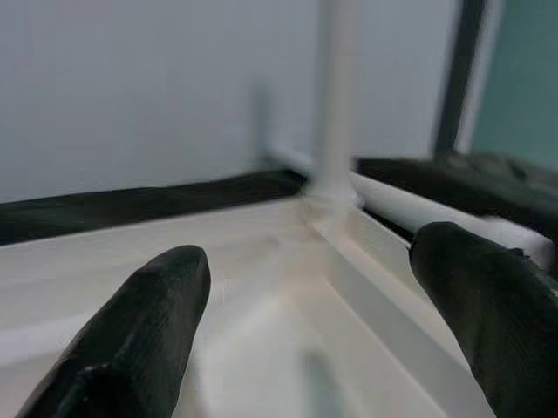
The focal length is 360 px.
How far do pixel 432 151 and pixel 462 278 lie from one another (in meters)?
0.754

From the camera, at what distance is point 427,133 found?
74.6 cm

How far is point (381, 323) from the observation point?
0.229 metres

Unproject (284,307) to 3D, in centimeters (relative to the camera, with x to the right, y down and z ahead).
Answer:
(0.1, 6.9, 24.8)

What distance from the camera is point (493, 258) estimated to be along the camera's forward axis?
75mm

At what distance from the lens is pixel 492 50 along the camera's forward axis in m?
0.732

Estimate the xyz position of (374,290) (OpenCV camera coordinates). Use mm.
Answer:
(65, 58, 250)

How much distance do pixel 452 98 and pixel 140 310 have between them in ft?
2.676

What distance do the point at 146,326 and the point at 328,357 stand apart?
0.557 ft

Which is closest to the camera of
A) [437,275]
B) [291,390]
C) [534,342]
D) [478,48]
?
[534,342]

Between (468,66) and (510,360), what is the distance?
814 mm

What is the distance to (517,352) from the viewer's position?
64mm

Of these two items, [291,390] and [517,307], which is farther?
[291,390]

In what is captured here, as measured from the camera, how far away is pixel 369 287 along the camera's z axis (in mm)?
255

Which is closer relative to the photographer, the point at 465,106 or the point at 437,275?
the point at 437,275

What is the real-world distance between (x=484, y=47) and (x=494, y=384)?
84.0cm

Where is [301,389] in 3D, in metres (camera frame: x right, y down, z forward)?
(0.010, 0.096, 0.188)

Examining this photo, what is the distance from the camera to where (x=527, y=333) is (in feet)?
0.201

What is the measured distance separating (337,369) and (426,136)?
2.160 ft

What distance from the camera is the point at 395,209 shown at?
0.376 meters

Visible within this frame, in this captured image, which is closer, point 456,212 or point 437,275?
point 437,275

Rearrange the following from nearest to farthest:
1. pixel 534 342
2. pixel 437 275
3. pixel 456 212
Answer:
pixel 534 342, pixel 437 275, pixel 456 212

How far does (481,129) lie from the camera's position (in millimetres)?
792
